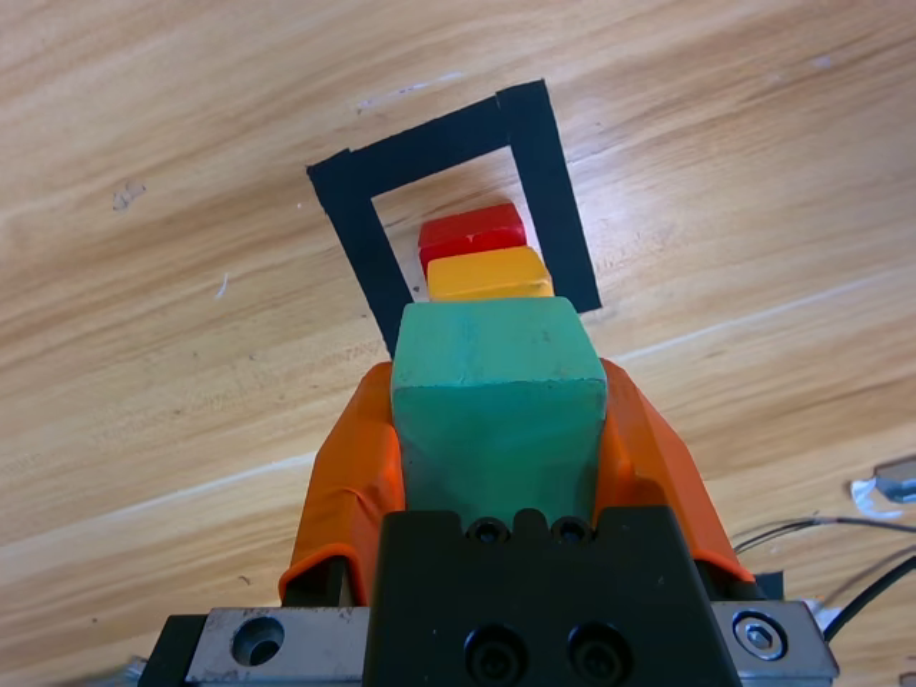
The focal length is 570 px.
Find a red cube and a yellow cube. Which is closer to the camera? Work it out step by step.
Red cube: at (494, 228), depth ≈ 20.7 cm
Yellow cube: at (507, 272), depth ≈ 17.3 cm
Compare the depths: 17.3 < 20.7
Answer: yellow cube
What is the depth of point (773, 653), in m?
0.071
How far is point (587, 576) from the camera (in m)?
0.070
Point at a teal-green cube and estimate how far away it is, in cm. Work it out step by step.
Pixel: (497, 379)
Edge pixels: (394, 412), (604, 412)
Apparent size = 604 - 394 = 210 px
Physical size ≈ 4.2 cm
Depth = focal length * physical size / apparent size = 570 * 4.2 / 210 = 11.4 cm
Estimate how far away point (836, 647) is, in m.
0.368
